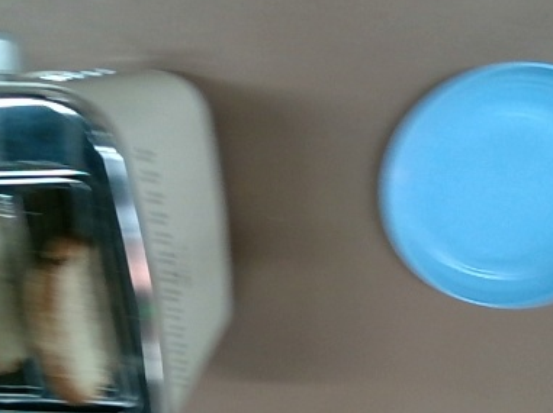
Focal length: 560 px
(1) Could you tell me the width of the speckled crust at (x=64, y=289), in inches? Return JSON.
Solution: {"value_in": 1.8}
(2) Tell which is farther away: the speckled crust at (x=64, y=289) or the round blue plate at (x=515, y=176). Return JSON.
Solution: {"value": "round blue plate"}
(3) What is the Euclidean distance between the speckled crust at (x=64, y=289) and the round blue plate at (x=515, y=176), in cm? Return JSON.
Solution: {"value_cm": 34.1}
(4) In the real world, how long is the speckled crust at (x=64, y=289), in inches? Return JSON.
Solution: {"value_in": 3.9}
